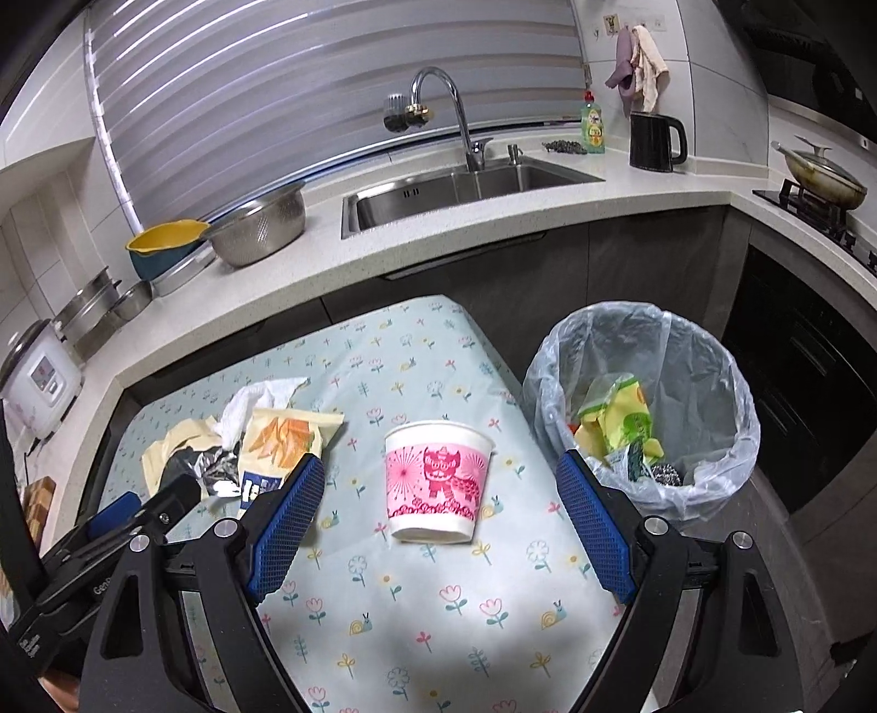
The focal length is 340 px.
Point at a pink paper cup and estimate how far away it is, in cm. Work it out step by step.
Position in the image: (437, 461)
Opposite edges: (386, 480), (484, 482)
Size in the image = sqrt((484 - 386)^2 + (482 - 480)^2) = 98 px
Actual size: about 7.2 cm
Distance = focal length * actual size / size in the image = 340 * 7.2 / 98 = 25.0 cm
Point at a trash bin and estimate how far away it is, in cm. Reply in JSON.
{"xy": [699, 397], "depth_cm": 34.5}
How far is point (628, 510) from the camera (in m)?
0.076
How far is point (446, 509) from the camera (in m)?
0.211
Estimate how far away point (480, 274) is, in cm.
57.2
